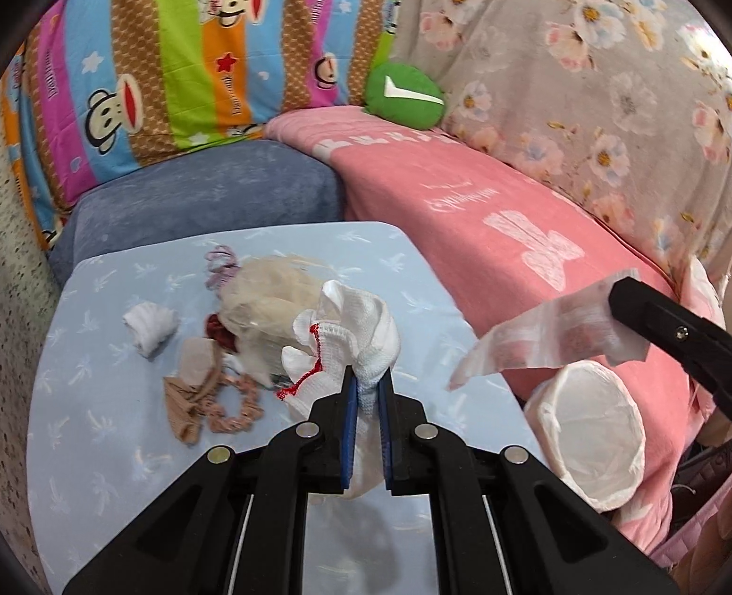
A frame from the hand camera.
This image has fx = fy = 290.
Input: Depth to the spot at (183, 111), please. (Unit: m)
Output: 0.588 meters
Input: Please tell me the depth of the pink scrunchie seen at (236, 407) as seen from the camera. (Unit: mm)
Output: 267 millimeters
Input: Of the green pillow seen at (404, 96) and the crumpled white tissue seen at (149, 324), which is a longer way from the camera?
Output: the green pillow
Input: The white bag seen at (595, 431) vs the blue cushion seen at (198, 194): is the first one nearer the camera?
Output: yep
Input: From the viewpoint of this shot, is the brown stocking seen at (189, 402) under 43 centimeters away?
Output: yep
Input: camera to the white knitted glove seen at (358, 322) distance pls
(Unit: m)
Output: 0.127 meters
